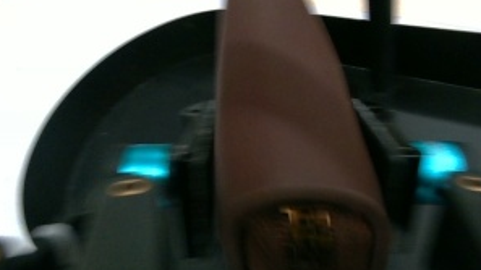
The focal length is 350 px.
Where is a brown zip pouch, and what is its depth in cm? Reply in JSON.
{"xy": [305, 225], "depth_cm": 6.3}
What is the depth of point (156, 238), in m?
0.060
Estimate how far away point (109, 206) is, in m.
0.067
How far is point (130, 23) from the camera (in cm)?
27.9
